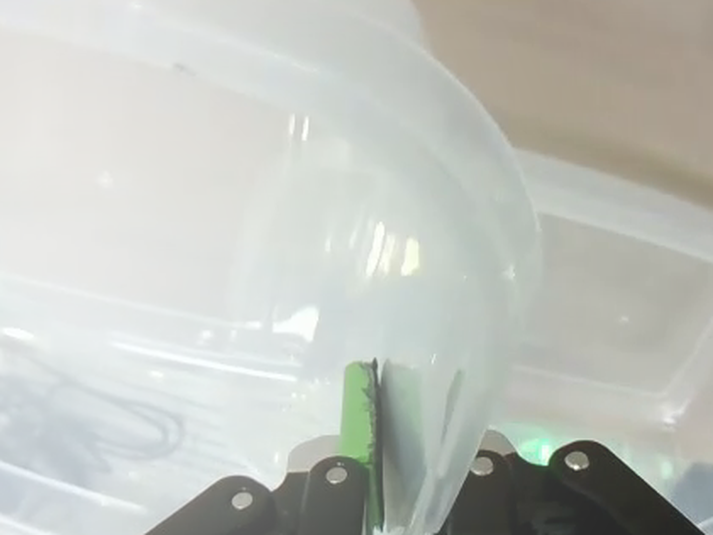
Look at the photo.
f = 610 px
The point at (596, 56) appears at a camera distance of 11 inches.
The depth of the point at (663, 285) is 13 inches.
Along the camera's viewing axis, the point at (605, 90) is 11 inches out.
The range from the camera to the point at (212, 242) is 13 inches.
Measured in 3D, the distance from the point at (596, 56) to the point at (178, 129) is 8 inches.
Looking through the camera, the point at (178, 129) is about 12 inches away.
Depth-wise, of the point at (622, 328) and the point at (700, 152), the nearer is the point at (700, 152).
